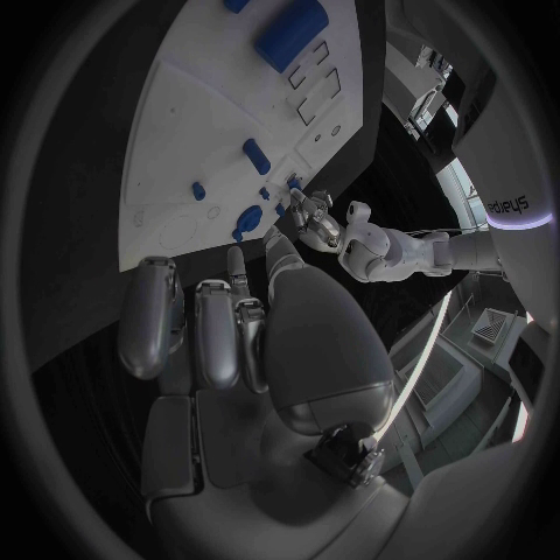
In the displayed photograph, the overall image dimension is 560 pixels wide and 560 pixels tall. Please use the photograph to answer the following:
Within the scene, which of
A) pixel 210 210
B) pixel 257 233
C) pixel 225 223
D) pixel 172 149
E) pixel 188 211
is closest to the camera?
pixel 172 149

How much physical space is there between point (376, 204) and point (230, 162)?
4.849 ft

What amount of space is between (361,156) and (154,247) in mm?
640

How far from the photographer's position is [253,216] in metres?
0.310

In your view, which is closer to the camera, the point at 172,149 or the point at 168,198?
the point at 172,149

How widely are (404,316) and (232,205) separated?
1.550m

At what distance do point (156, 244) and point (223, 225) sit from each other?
12.8cm

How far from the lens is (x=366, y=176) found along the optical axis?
1161mm

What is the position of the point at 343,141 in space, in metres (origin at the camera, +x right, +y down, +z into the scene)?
(0.158, -0.258, 0.293)

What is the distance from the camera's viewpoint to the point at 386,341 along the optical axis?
118.9 cm

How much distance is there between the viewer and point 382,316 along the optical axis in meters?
1.165

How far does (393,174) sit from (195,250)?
1620 millimetres

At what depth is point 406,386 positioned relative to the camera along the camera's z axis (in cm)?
100.8

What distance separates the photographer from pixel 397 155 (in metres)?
0.999

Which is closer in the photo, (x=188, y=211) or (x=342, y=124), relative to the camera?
(x=188, y=211)

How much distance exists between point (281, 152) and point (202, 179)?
137 mm

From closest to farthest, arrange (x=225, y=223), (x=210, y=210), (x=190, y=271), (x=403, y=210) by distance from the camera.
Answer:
(x=210, y=210) < (x=225, y=223) < (x=190, y=271) < (x=403, y=210)

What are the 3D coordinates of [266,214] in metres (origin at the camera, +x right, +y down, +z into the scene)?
(-0.023, -0.129, 0.373)

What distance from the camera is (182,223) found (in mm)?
201

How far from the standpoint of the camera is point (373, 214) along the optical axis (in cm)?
120.9

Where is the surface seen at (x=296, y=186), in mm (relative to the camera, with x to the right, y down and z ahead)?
(46, -163, 318)

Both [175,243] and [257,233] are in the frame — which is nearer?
[175,243]

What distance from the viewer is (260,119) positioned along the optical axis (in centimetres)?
15.0
